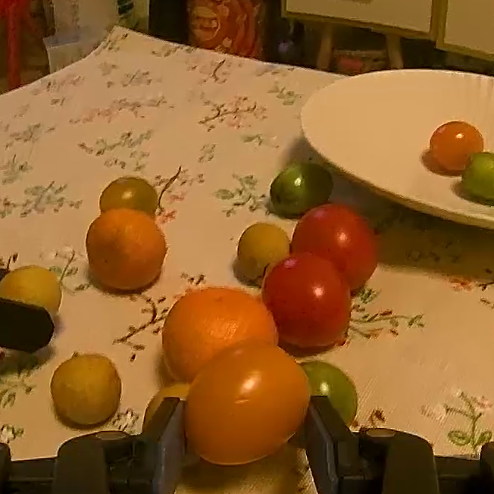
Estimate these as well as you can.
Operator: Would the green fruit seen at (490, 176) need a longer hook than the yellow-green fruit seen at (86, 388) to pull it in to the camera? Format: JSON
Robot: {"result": "yes"}
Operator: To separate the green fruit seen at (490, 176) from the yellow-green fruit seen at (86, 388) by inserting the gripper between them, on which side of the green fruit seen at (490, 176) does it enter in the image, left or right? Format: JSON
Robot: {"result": "left"}
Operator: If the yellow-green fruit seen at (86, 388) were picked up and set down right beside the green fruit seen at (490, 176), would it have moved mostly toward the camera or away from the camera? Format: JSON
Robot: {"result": "away from the camera"}
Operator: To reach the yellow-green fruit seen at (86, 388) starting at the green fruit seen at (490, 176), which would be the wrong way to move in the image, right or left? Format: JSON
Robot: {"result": "right"}
